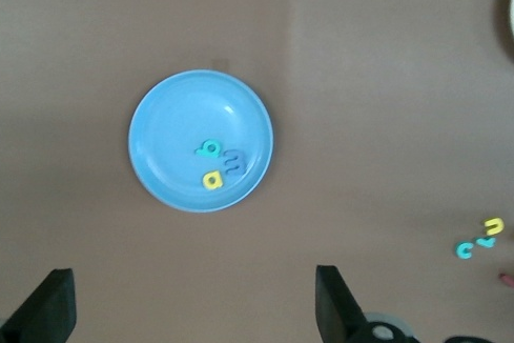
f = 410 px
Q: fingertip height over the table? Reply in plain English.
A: The tips are 0.424 meters up.
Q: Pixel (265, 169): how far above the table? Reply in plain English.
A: Its height is 0.023 meters.
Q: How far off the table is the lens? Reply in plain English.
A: The camera is at 0.581 meters.
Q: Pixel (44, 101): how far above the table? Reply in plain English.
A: It's 0.000 meters up.
